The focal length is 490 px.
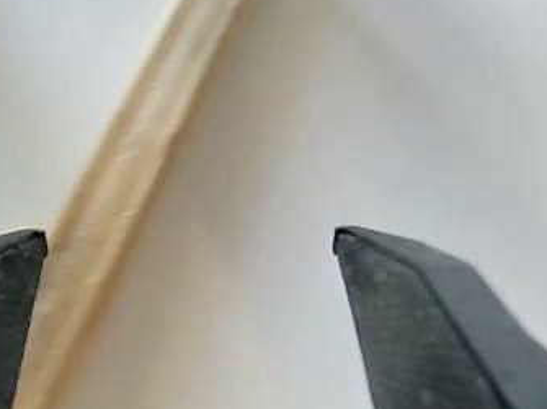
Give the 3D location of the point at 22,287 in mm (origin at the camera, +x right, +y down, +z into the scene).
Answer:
(-45, 15, 84)

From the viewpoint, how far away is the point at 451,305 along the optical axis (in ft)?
0.221

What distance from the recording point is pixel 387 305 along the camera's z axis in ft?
0.266

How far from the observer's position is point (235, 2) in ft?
0.484

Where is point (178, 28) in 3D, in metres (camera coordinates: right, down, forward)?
(-0.027, -0.050, 0.140)

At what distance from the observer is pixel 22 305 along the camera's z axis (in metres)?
0.084

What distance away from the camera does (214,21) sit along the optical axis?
0.143 m

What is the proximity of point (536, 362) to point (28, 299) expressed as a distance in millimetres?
80

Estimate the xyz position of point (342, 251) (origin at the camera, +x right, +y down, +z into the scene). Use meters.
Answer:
(0.013, 0.009, 0.100)

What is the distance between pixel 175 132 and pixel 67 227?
0.038 meters

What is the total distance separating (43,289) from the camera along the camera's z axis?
107 millimetres

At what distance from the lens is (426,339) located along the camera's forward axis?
0.226 feet

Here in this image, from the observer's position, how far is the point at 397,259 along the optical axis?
79mm

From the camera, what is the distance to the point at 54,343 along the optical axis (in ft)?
0.340

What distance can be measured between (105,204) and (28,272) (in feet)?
0.109
